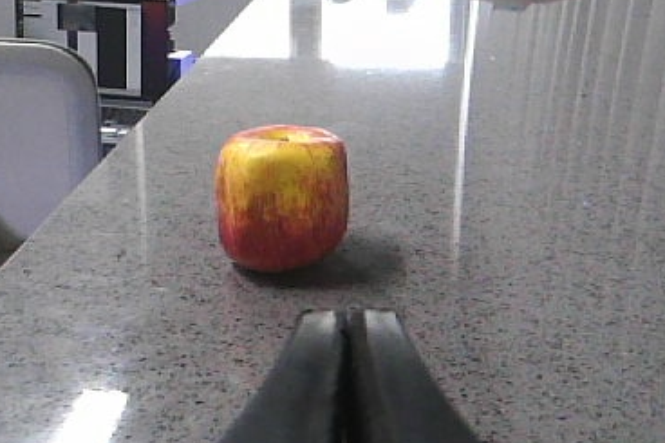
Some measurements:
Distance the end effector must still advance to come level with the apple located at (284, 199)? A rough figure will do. 0.28 m.
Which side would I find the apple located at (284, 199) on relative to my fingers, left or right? Left.
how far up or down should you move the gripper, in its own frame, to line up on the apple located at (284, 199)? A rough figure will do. Down: 0.10 m.
